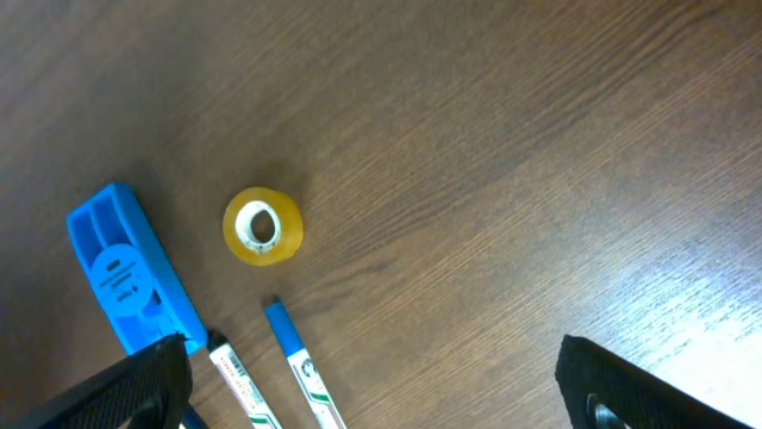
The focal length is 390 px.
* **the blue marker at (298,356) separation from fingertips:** 20 centimeters
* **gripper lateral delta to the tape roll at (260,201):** left: 9 centimeters
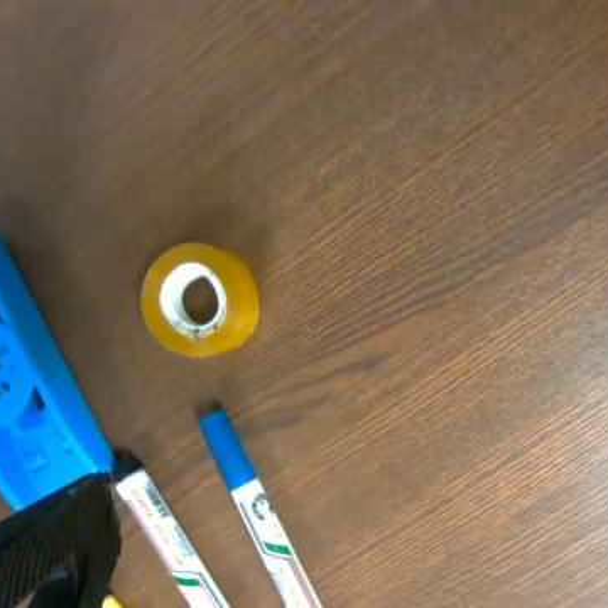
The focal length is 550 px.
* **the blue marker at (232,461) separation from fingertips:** 20 centimeters
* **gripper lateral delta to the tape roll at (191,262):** left: 10 centimeters
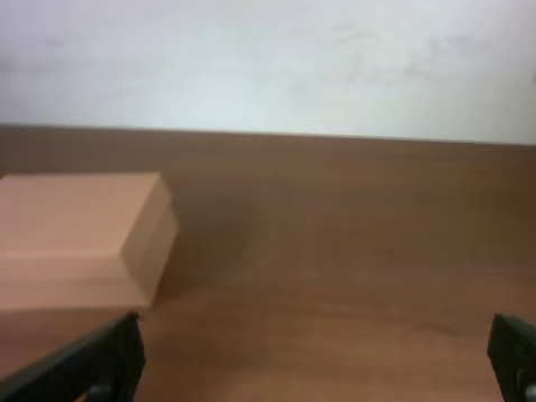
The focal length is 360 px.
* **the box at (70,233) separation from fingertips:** 38 centimeters
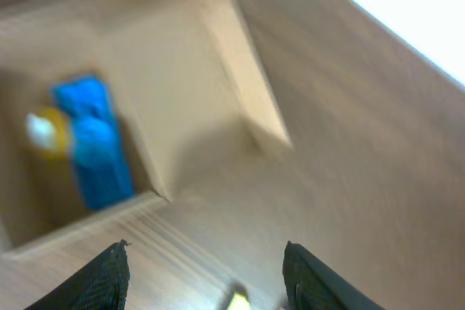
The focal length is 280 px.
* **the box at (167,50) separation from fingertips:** 28 centimeters
